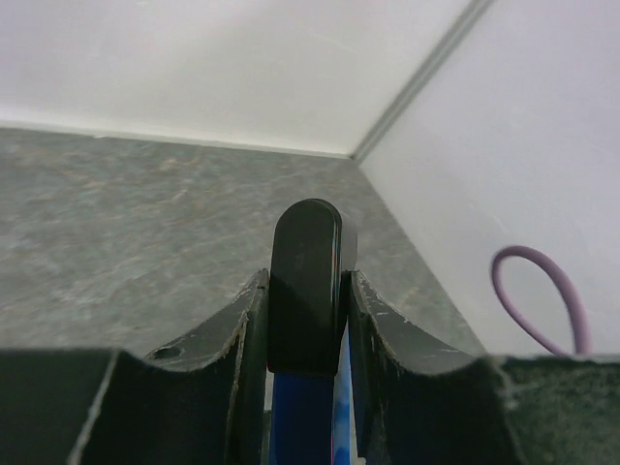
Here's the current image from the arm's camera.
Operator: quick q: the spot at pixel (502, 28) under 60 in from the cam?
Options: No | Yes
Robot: Yes
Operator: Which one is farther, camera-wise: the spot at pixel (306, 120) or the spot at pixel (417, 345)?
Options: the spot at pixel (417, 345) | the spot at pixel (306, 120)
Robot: the spot at pixel (306, 120)
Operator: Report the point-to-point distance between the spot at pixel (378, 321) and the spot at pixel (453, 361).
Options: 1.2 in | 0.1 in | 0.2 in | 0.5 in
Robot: 1.2 in
